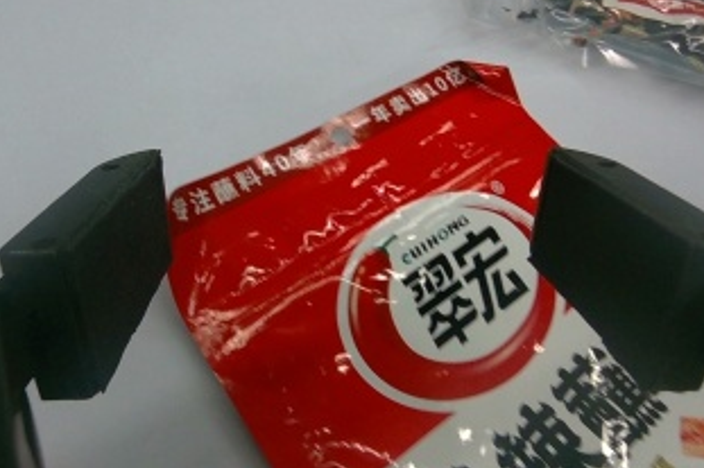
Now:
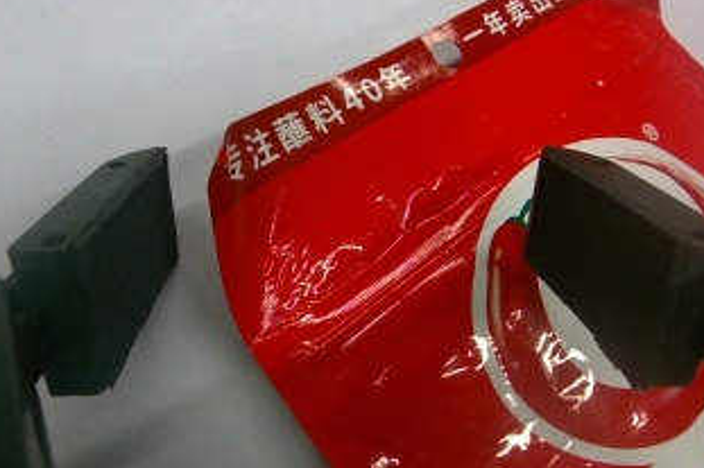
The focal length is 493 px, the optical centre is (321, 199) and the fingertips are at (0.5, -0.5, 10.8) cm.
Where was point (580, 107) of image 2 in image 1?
[444, 170]
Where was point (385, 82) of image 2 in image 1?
[293, 157]
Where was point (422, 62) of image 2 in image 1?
[321, 142]
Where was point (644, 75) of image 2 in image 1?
[498, 147]
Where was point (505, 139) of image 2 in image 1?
[383, 193]
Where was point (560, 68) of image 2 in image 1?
[430, 143]
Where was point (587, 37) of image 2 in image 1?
[456, 120]
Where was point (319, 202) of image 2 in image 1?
[240, 235]
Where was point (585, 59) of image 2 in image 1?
[453, 136]
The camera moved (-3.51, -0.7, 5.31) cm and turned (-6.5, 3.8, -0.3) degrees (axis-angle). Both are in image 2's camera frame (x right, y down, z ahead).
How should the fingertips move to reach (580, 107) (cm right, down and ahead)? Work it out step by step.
In image 1: (444, 170)
Lens distortion: small
Corrected for the turn = (444, 170) rotated by (6.5, -3.8, 0.3) degrees = (411, 115)
Parallax in x = 411 - 580 = -169 px
Pixels from centre = 411 - 321 = 90 px
Depth = (focal length * move right - pixels from centre * move ahead) / parallax = (493 * (-3.51) - 90 * 5.31) / (-169) = (-1730.43 - 477.9) / (-169) = -2208.33 / (-169) = 13.1 cm
Right of the camera = (x - centre x) * depth / focal length = (580 - 321) * 13.1 / 493 = 6.9 cm
Down from the camera = (y - centre y) * depth / focal length = (107 - 199) * 13.1 / 493 = -2.4 cm
Offset = (right, down, depth) - fingertips = (6.9, -2.4, 13.1) - (0.5, -0.5, 10.8) = (6.4, -1.9, 2.3) cm
Between the fingers? no
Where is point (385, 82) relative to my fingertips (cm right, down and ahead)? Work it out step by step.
In image 1: (293, 157)
Lens distortion: small
Corrected for the turn = (293, 157) rotated by (6.5, -3.8, 0.3) degrees = (260, 99)
Parallax in x = 260 - 385 = -125 px
Pixels from centre = 260 - 321 = -61 px
Depth = (focal length * move right - pixels from centre * move ahead) / parallax = (493 * (-3.51) - (-61) * 5.31) / (-125) = (-1730.43 - (-323.91)) / (-125) = -1406.52 / (-125) = 11.3 cm
Right of the camera = (x - centre x) * depth / focal length = (385 - 321) * 11.3 / 493 = 1.5 cm
Down from the camera = (y - centre y) * depth / focal length = (82 - 199) * 11.3 / 493 = -2.7 cm
Offset = (right, down, depth) - fingertips = (1.5, -2.7, 11.3) - (0.5, -0.5, 10.8) = (1.0, -2.2, 0.5) cm
Between the fingers? no
